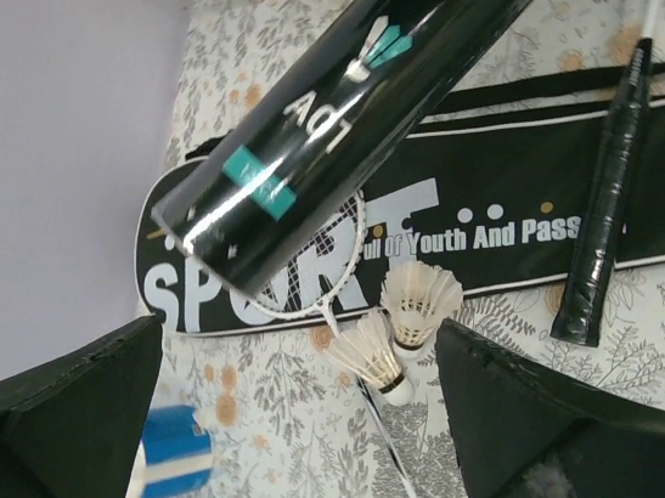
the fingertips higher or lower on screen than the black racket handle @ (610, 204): lower
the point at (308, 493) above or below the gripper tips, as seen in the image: below
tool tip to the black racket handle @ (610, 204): 26.6cm
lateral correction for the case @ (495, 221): right
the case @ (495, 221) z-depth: 37.9cm
